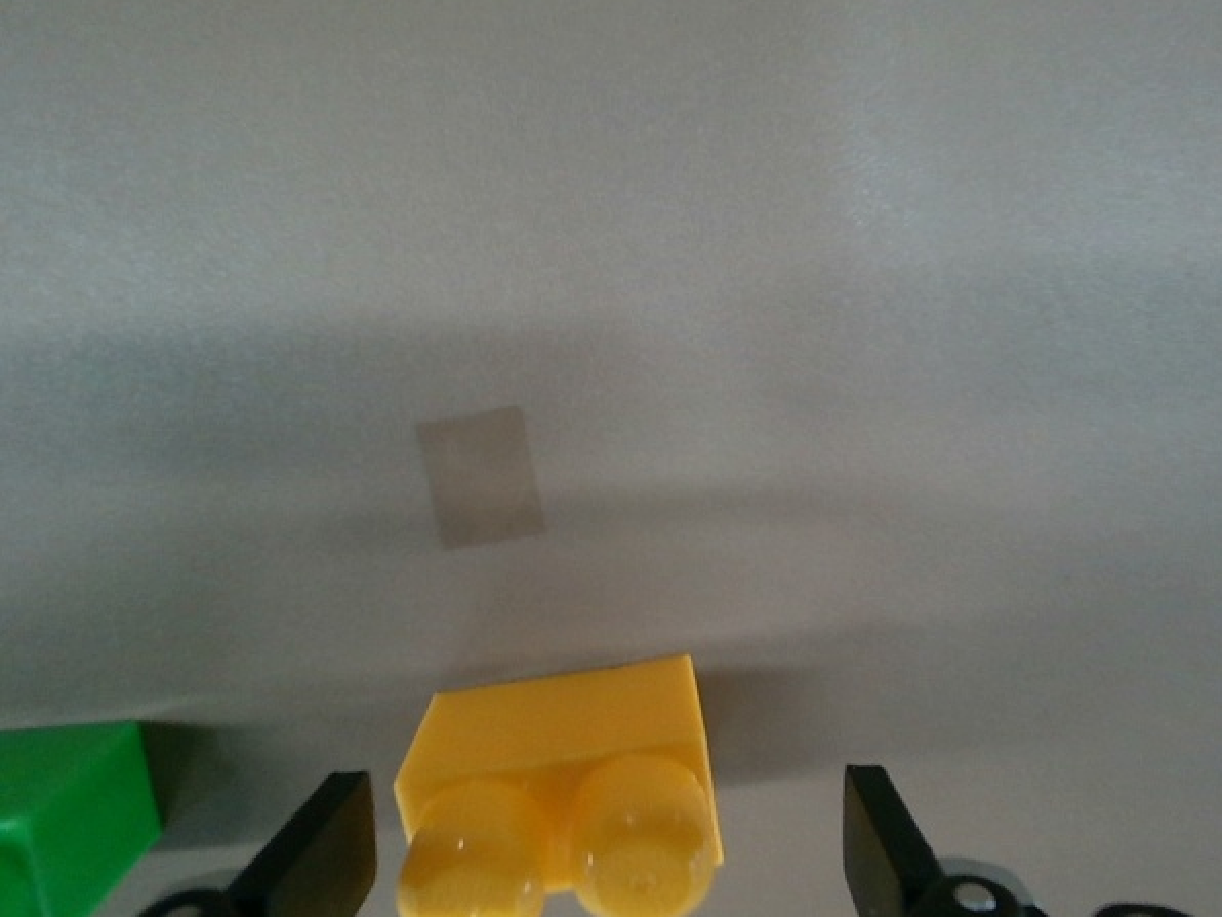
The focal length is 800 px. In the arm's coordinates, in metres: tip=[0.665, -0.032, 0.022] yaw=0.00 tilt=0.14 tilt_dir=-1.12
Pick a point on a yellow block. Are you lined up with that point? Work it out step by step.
Yellow block: pixel (558, 790)
Where the gripper would land: (612, 783)
Offset right in the image ≈ -0.011 m
Offset up in the image ≈ 0.000 m
Image right, in the arm's axes = (cos(yaw), sin(yaw)) = (cos(0.00), sin(0.00)) = (1.000, 0.000)
Image up, in the arm's axes = (-sin(yaw), cos(yaw)) = (0.000, 1.000)
Move = offset right × image right + offset up × image up = -0.011 × (1.000, 0.000) + 0.000 × (0.000, 1.000) = (-0.011, 0.000) m
Target = tip + move = (0.665, -0.032) + (-0.011, 0.000) = (0.654, -0.032) m
Distance to move = √((-0.011)² + 0.000²) = 0.011 m
Lined up (within 0.02 m)? 0.011 < 0.02, so yes
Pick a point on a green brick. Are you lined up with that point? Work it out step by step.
Green brick: pixel (70, 821)
Where the gripper would land: (612, 783)
Offset right in the image ≈ -0.113 m
Offset up in the image ≈ -0.006 m
Image right, in the arm's axes = (cos(yaw), sin(yaw)) = (cos(0.00), sin(0.00)) = (1.000, 0.000)
Image up, in the arm's axes = (-sin(yaw), cos(yaw)) = (0.000, 1.000)
Move = offset right × image right + offset up × image up = -0.113 × (1.000, 0.000) + (-0.006) × (0.000, 1.000) = (-0.113, -0.006) m
Target = tip + move = (0.665, -0.032) + (-0.113, -0.006) = (0.552, -0.038) m
Distance to move = √((-0.113)² + (-0.006)²) = 0.113 m
Lined up (within 0.02 m)? 0.113 ≥ 0.02, so no
